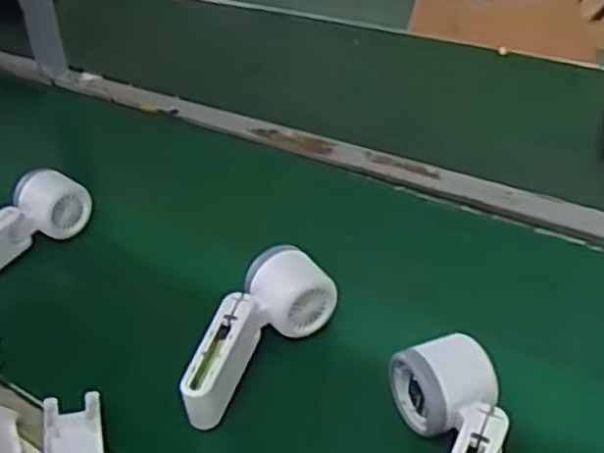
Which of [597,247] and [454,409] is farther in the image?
[597,247]

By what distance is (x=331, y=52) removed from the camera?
1128 millimetres

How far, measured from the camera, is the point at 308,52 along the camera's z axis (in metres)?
1.16

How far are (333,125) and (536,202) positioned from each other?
26.5cm

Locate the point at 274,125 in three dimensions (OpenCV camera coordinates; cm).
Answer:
(-3.3, -11.8, 91.3)

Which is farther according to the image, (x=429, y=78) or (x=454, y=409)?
(x=429, y=78)

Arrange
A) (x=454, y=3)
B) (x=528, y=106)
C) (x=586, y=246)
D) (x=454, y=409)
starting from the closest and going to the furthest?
(x=454, y=409) < (x=586, y=246) < (x=528, y=106) < (x=454, y=3)

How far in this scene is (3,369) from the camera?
62.4 centimetres

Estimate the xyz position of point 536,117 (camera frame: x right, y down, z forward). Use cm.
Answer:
(26.0, -12.1, 88.2)

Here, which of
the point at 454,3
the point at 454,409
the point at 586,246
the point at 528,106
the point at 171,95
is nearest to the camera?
the point at 454,409

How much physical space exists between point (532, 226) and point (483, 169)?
11.6cm

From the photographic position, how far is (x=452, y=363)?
52.3cm

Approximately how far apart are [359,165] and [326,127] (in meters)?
0.11

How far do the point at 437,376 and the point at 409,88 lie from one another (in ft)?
1.76

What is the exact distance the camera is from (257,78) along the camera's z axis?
3.566 feet

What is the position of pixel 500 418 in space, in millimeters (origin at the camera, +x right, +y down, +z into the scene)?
(124, 120, 496)

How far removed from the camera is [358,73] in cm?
104.7

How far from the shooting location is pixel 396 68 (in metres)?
1.03

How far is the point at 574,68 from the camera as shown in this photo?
955 mm

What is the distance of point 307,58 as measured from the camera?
1.13m

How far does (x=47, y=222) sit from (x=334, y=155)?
30.4 centimetres

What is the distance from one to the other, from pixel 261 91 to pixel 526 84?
0.33 meters

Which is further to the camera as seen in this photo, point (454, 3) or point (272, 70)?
point (454, 3)
